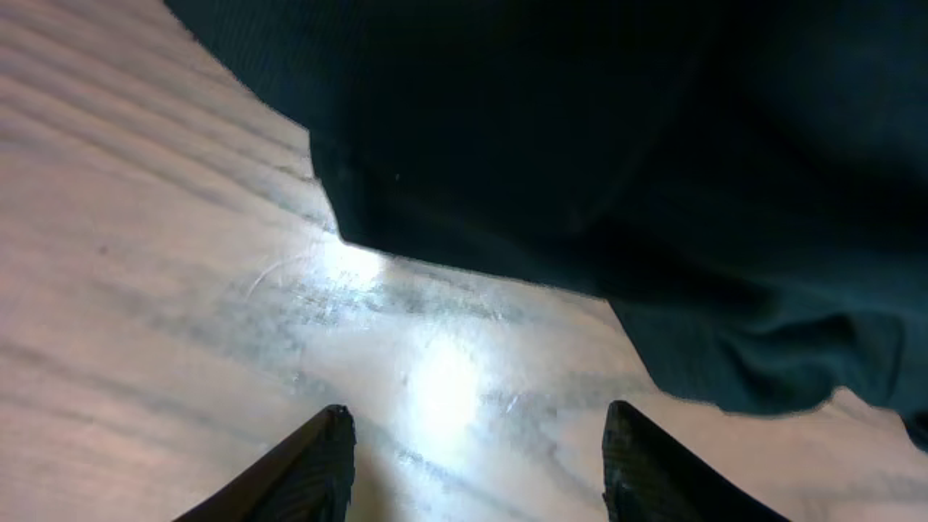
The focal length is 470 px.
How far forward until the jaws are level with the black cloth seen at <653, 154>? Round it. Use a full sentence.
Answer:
The along-axis distance from the fingertips to the black cloth seen at <653, 154> works out to 0.05 m.
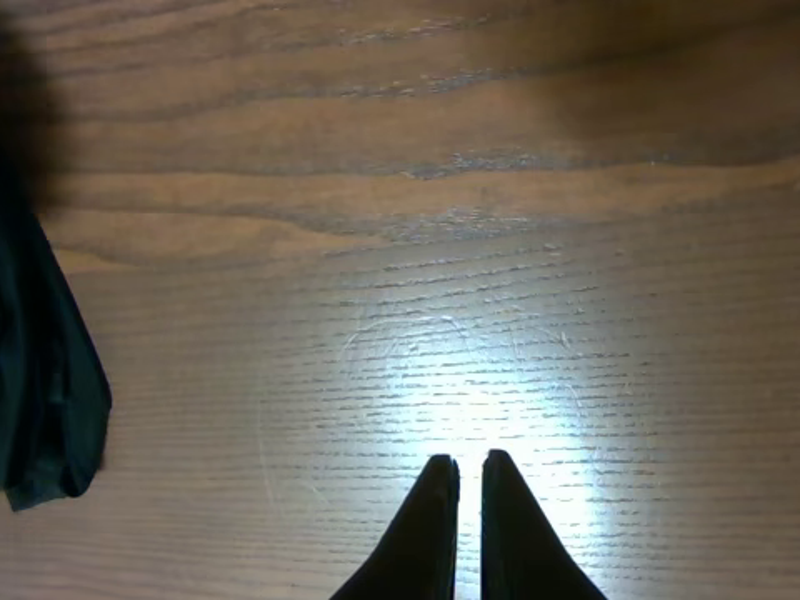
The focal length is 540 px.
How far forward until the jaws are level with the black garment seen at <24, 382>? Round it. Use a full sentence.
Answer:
The along-axis distance from the fingertips to the black garment seen at <24, 382> works out to 0.11 m.
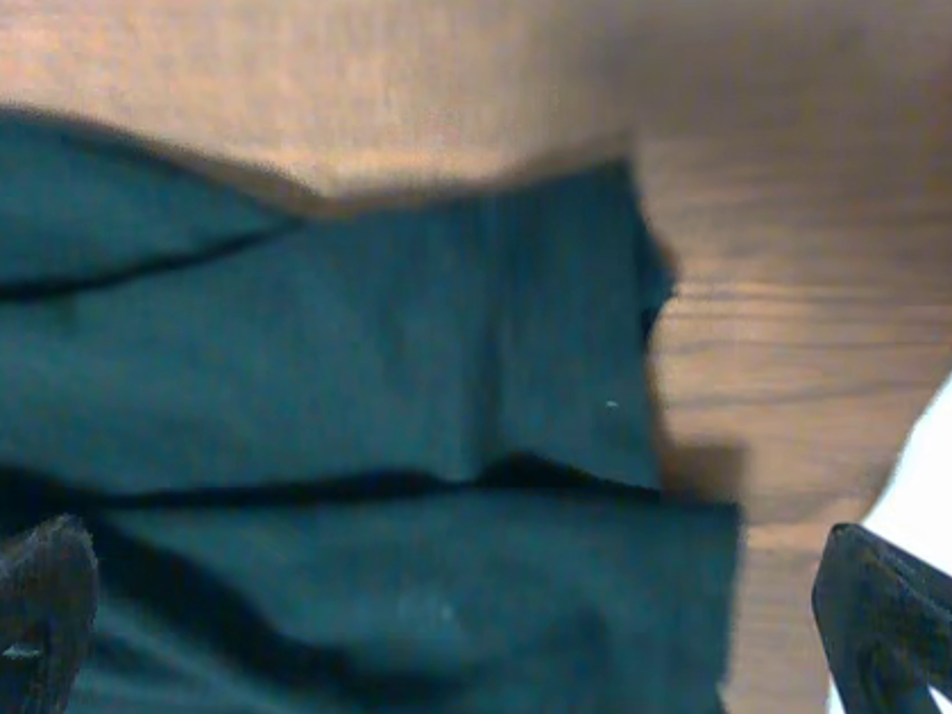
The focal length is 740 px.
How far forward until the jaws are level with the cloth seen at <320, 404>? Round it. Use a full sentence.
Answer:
The along-axis distance from the fingertips to the cloth seen at <320, 404> works out to 0.14 m.
